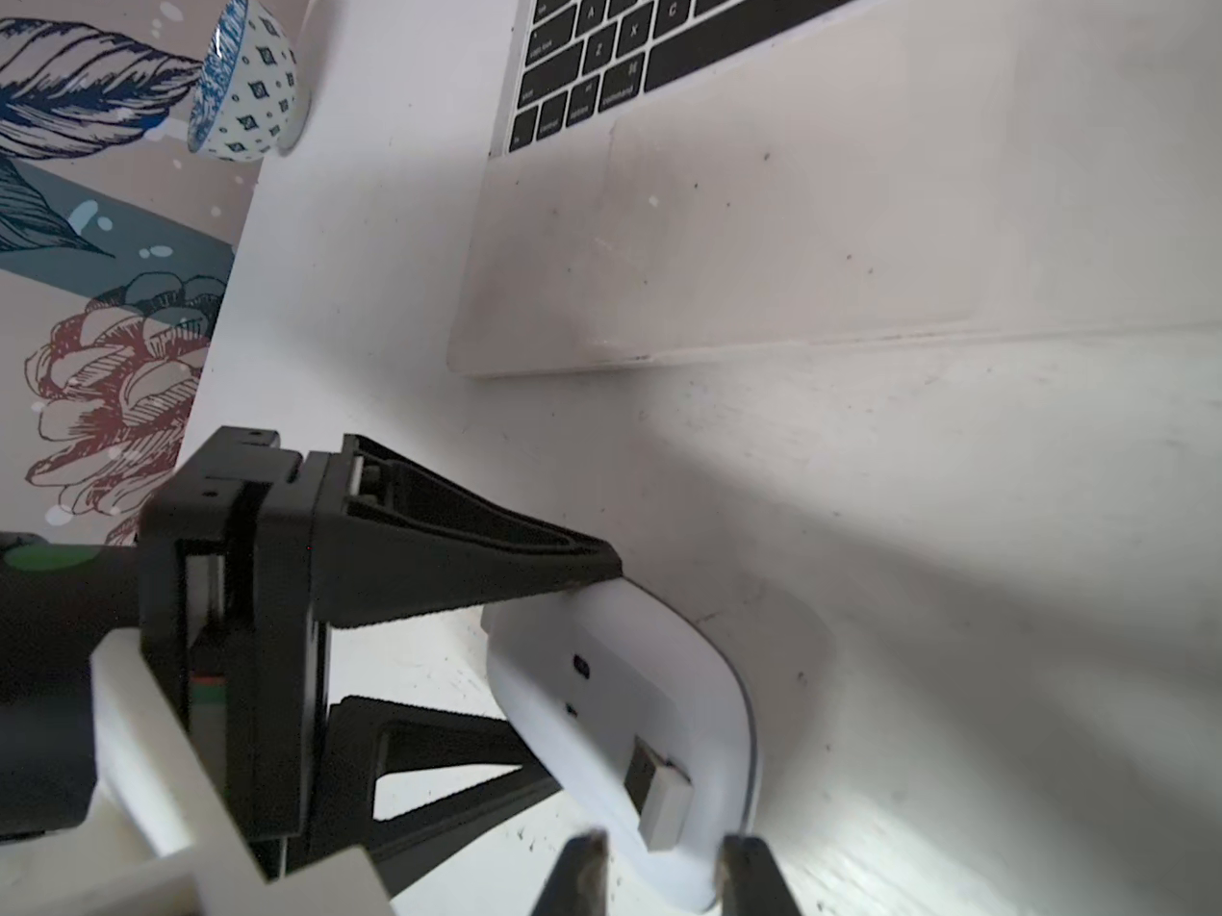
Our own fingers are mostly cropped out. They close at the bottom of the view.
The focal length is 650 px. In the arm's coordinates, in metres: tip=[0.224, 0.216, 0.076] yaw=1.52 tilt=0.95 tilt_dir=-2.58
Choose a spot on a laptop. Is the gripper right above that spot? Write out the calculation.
Laptop: at (831, 134)
Going straight down, the gripper lands at: (859, 808)
Error right in the image ~ 0.009 m, after correcting for the viewing angle (in raw pixels, the point is left of the landing spot)
Error up in the image ~ 0.162 m
Image right, in the arm's axes = (cos(yaw), sin(yaw)) = (cos(1.52), sin(1.52)) = (0.051, 0.999)
Image up, in the arm's axes = (-sin(yaw), cos(yaw)) = (-0.999, 0.051)
Move = error right * image right + error up * image up = 0.009 * (0.051, 0.999) + 0.162 * (-0.999, 0.051) = (-0.161, 0.017) m
Goal = tip + move = (0.224, 0.216) + (-0.161, 0.017) = (0.063, 0.233) m
Length of the move = sqrt((-0.161)**2 + 0.017**2) = 0.162 m
Lined up (within 0.02 m)? 0.162 >= 0.02, so no
